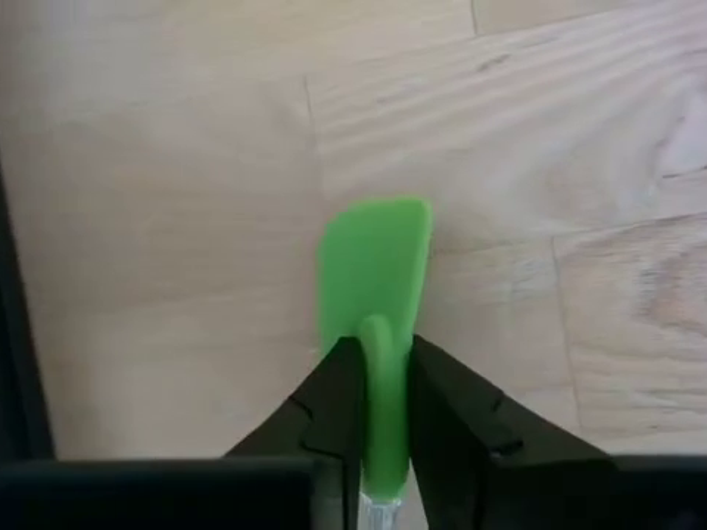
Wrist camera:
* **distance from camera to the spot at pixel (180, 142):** 102 millimetres
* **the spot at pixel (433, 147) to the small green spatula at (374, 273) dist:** 29 millimetres
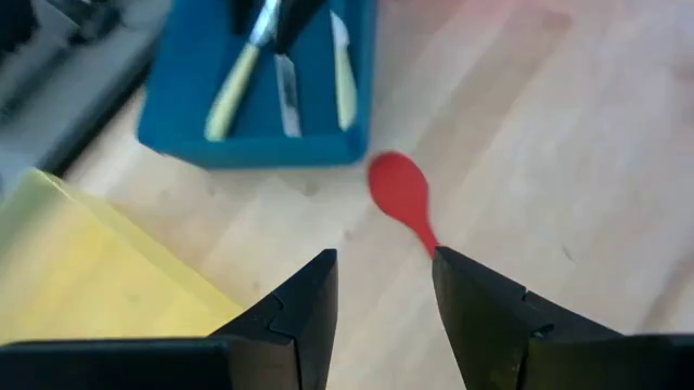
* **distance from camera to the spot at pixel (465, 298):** 82 millimetres
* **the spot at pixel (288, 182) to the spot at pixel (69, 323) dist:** 235 millimetres
